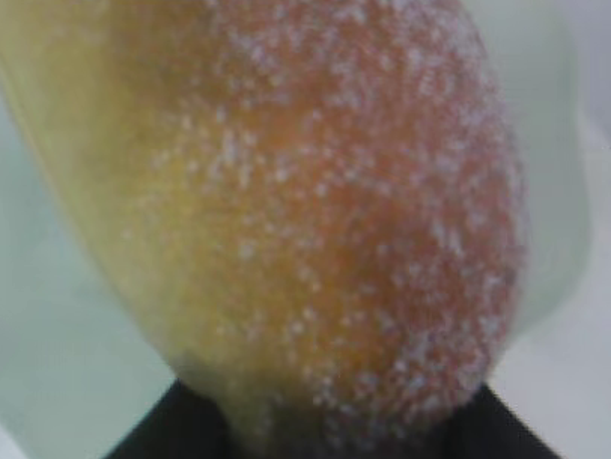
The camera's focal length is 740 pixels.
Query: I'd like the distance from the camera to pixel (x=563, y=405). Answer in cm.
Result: 24.8cm.
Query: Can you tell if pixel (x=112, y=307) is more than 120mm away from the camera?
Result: Yes.
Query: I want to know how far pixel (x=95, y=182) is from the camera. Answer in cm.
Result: 7.8cm.
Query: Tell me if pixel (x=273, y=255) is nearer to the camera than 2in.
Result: No.
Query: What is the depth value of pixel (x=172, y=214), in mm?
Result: 77mm.
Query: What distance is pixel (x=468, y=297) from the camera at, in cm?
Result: 8.3cm.
